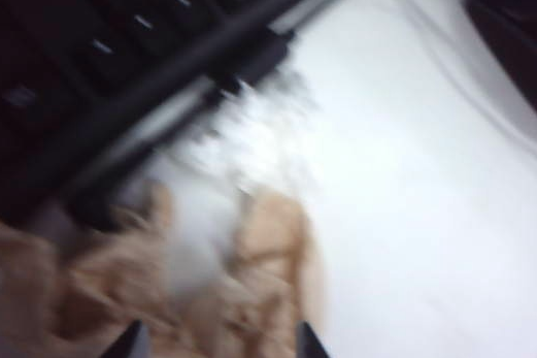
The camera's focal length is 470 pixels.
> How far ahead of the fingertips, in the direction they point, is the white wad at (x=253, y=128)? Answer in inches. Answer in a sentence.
The white wad at (x=253, y=128) lies ahead of the gripper tips, along the gripper axis, by 3.4 in.
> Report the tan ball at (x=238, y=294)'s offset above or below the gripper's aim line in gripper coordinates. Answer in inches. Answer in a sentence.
The up/down move of the end effector in its own frame that lines it up with the tan ball at (x=238, y=294) is 1.7 in down.
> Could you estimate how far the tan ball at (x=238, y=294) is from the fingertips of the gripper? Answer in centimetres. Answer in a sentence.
Right now, the tan ball at (x=238, y=294) is 6.4 cm from the gripper tips.
